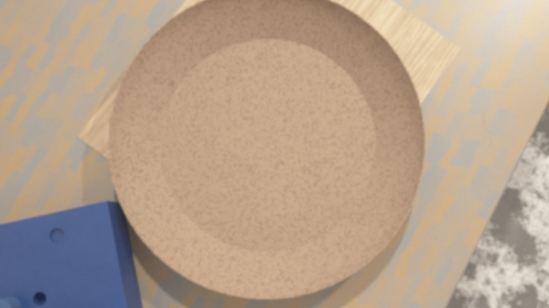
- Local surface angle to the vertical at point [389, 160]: 56°
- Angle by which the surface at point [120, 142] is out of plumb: 47°
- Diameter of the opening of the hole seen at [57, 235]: 12 mm
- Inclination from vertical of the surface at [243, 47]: 89°
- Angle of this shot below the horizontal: 82°
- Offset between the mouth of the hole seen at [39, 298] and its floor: 10 mm
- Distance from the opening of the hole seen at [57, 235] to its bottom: 3 mm
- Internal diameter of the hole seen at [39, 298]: 11 mm
